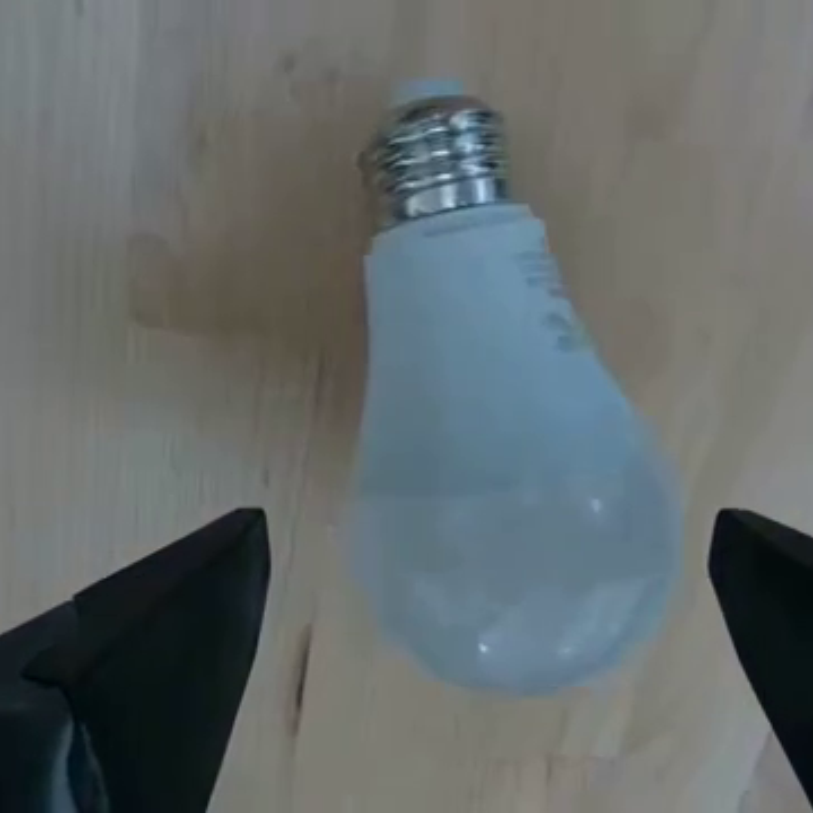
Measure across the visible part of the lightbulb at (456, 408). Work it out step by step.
Actual size: about 7.7 cm
Edges: (375, 239), (586, 676)
Size in the image = sqrt((586 - 375)^2 + (676 - 239)^2) = 485 px
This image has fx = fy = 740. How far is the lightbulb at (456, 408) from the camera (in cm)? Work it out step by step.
Distance from the camera = focal length * actual size / size in the image = 740 * 7.7 / 485 = 11.7 cm
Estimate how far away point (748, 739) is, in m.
0.201
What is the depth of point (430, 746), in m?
0.183
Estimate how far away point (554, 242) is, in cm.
14.7
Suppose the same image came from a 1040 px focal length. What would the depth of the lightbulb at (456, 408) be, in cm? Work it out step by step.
Distance from the camera = focal length * actual size / size in the image = 1040 * 7.7 / 485 = 16.5 cm
